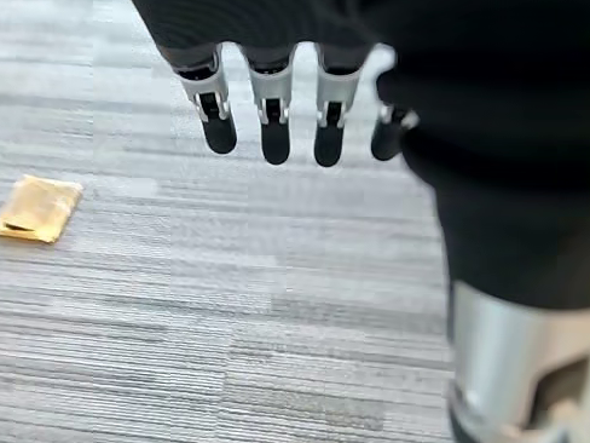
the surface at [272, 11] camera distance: 78 mm
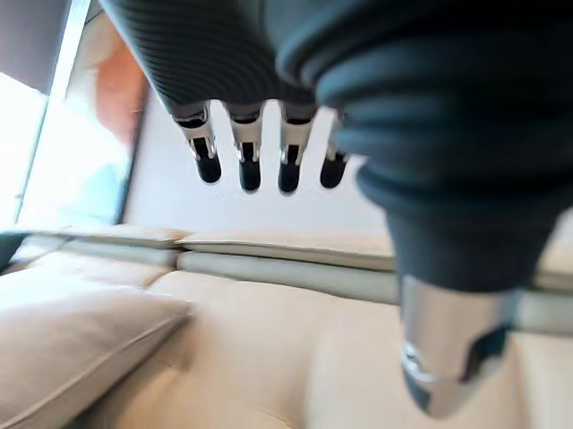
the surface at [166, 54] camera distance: 83 mm
